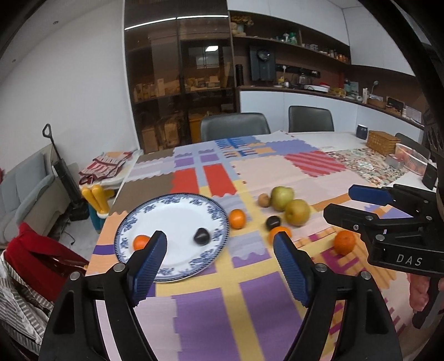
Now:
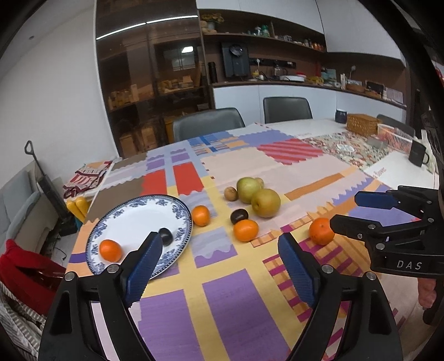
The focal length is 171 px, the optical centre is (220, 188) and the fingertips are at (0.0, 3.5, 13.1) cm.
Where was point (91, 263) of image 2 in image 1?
[121, 257]
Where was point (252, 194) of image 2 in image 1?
[285, 203]
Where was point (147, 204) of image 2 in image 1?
[180, 202]
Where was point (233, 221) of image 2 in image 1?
[268, 226]
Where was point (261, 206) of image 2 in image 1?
[294, 215]
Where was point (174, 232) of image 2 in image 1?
[211, 232]
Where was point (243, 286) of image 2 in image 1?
[277, 287]
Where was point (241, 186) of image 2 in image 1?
[276, 195]
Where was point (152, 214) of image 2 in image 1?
[186, 213]
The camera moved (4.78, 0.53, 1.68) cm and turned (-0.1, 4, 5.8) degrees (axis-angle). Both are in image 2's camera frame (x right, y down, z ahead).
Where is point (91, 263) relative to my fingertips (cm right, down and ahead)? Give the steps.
Same point in image 1: (121, 257)
Lens distortion: too large to triangulate
Depth by eye ≈ 20.4 cm
Right of the camera ≈ -21.5 cm
Down from the camera ≈ 12.5 cm
From the fingertips = (right, down, depth) - fingertips = (-21.5, 12.5, 20.4) - (0.0, 3.5, 13.1) = (-21.5, 9.0, 7.3) cm
Between the fingers? no
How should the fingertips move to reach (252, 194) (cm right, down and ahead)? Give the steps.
Same point in image 1: (285, 203)
Lens distortion: too large to triangulate
Depth by eye ≈ 29.1 cm
Right of the camera = (x - centre x) · depth / focal length = (252 - 220) · 29.1 / 171 = 5.4 cm
Down from the camera = (y - centre y) · depth / focal length = (194 - 188) · 29.1 / 171 = 1.0 cm
From the fingertips = (right, down, depth) - fingertips = (5.4, 1.0, 29.1) - (0.0, 3.5, 13.1) = (5.4, -2.5, 16.0) cm
Between the fingers? no
